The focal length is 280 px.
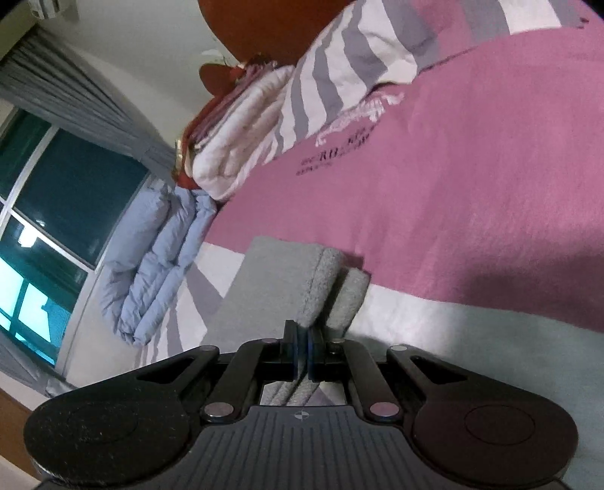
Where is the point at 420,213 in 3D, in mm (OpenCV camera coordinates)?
(65, -25, 142)

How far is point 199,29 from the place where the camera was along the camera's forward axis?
79.9cm

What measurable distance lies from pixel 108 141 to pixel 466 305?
6.114 feet

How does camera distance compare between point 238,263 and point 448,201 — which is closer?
point 448,201

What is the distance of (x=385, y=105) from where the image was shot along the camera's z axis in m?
0.260

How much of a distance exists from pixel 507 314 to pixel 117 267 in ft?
2.935

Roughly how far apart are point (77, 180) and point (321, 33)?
1.742m

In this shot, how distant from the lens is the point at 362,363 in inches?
3.15

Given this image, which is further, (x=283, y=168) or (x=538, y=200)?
(x=283, y=168)

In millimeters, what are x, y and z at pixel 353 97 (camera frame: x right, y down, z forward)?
(76, -235, 353)

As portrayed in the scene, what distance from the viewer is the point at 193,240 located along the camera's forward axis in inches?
31.25

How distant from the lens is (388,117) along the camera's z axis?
23.6cm

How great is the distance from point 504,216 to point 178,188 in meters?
0.862

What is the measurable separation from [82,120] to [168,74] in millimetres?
629

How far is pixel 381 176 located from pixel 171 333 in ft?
1.572

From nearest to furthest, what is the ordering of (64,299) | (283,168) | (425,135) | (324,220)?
(425,135)
(324,220)
(283,168)
(64,299)

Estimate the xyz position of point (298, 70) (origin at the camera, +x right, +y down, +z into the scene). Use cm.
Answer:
(-0.5, -38.5, 47.8)

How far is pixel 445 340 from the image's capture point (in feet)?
0.308

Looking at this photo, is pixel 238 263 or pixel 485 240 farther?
pixel 238 263

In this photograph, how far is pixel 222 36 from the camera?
770mm

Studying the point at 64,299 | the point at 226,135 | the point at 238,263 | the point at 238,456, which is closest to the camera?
the point at 238,456

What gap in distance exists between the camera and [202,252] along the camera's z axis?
2.171 feet

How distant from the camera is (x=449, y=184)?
0.437 feet
